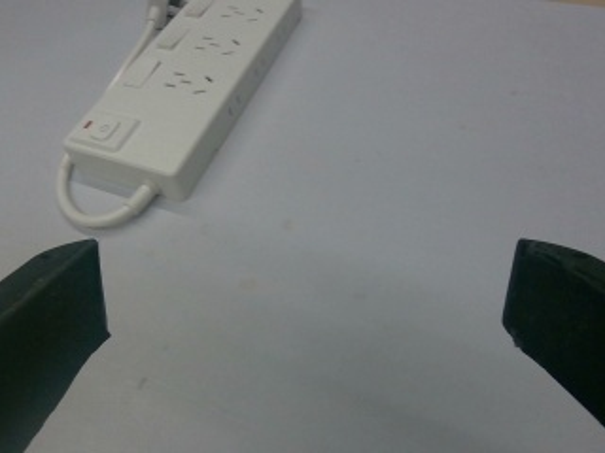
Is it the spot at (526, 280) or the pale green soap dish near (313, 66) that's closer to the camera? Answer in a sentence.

I don't see the pale green soap dish anywhere in the frame.

